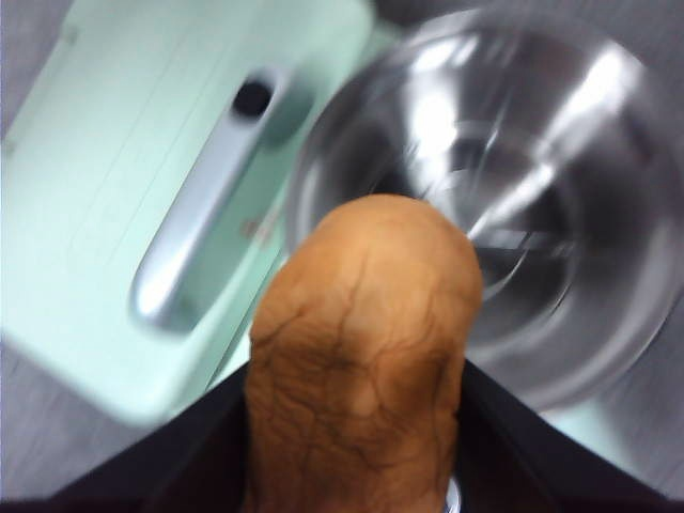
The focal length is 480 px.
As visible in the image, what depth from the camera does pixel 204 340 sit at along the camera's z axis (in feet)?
0.827

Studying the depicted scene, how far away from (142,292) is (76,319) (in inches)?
2.63

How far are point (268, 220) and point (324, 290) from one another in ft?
0.558

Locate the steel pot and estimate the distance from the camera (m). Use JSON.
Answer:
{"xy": [534, 214], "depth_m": 0.226}

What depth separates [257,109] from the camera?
0.218 metres

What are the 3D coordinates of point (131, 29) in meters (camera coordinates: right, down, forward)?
(-0.123, -0.128, 0.273)

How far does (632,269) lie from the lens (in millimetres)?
191

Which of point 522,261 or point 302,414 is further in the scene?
point 522,261

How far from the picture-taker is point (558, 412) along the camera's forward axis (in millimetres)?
182

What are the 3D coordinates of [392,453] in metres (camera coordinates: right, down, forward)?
(0.008, 0.037, 0.089)

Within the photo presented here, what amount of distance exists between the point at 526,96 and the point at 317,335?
0.524 ft

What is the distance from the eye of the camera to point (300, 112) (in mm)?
243

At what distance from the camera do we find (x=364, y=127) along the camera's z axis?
205 millimetres

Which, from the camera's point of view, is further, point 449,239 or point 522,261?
point 522,261

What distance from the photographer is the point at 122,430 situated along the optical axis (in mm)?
338

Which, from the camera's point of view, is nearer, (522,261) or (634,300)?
(634,300)

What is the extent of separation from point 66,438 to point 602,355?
1.143 feet

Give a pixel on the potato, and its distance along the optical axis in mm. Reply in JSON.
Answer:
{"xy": [363, 354], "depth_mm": 88}

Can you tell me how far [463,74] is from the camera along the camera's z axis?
201 millimetres
